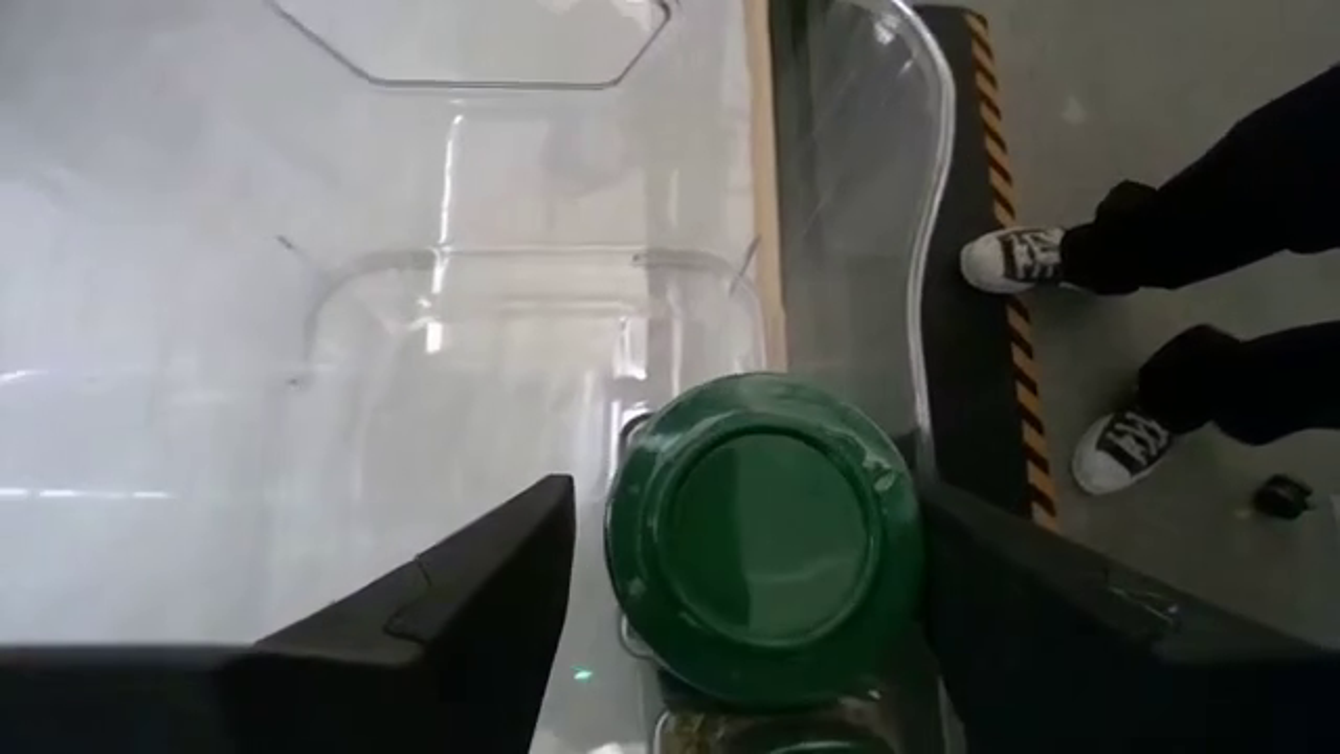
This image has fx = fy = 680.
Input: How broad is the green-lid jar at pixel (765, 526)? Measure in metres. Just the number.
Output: 0.044
